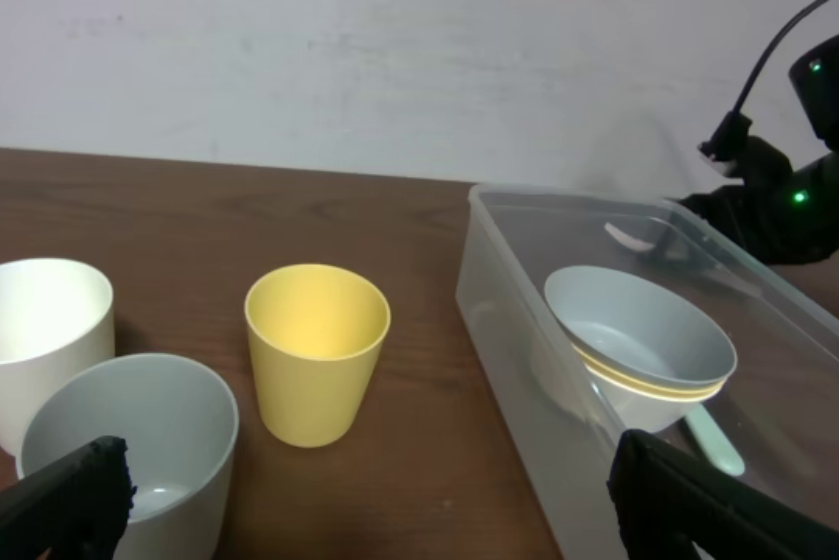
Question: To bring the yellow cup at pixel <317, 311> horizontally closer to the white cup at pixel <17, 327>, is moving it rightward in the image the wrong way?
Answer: yes

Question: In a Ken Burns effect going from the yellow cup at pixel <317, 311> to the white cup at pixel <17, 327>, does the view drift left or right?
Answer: left

